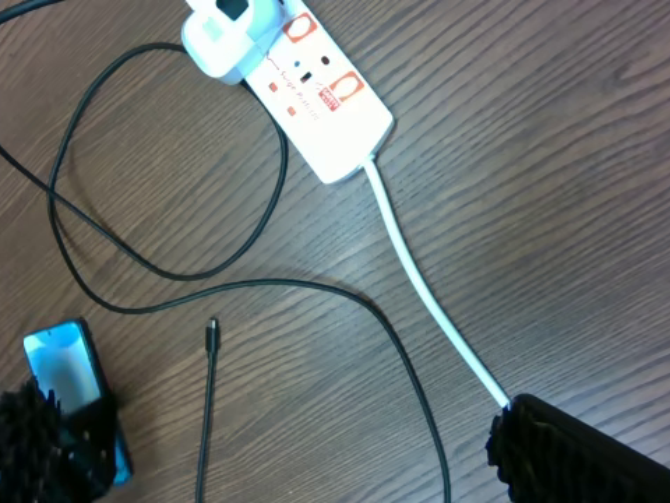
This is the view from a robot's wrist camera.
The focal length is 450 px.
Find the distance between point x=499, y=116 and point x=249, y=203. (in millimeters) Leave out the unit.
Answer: 191
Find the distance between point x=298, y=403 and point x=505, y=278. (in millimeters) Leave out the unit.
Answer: 185
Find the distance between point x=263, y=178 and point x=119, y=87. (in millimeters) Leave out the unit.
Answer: 153
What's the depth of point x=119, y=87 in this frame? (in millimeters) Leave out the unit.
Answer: 369
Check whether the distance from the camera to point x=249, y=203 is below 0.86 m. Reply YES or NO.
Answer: YES
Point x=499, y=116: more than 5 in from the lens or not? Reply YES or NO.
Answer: YES
